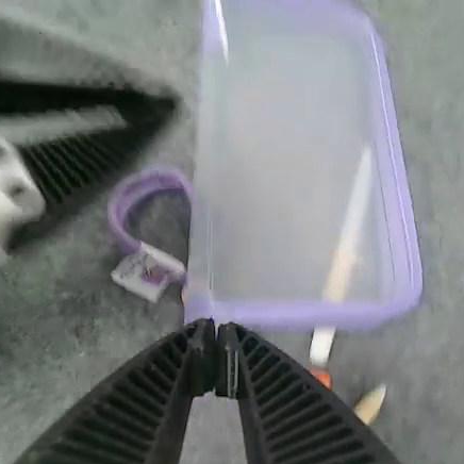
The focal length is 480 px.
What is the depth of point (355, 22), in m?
0.34
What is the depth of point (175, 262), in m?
0.28
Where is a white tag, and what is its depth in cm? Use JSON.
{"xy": [148, 270], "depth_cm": 27.5}
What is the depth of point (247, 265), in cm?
28.8
